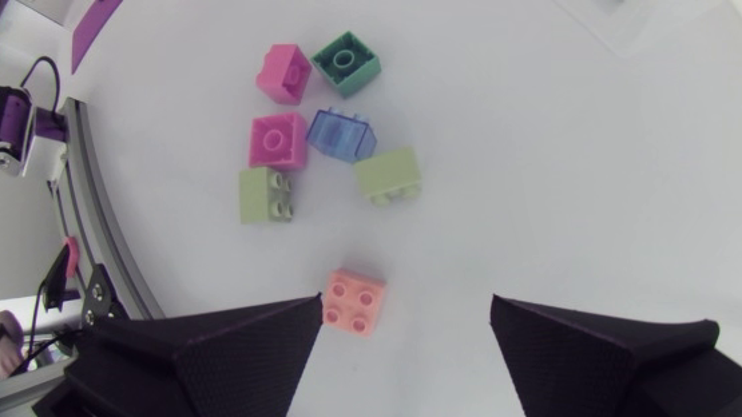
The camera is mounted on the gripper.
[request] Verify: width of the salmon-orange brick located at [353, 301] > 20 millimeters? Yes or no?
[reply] yes
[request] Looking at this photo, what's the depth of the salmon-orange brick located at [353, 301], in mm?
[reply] approx. 163 millimeters
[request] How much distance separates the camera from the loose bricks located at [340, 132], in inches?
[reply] approx. 6.1 inches
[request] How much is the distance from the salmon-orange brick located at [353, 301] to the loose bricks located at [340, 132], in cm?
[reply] approx. 9.2 centimeters
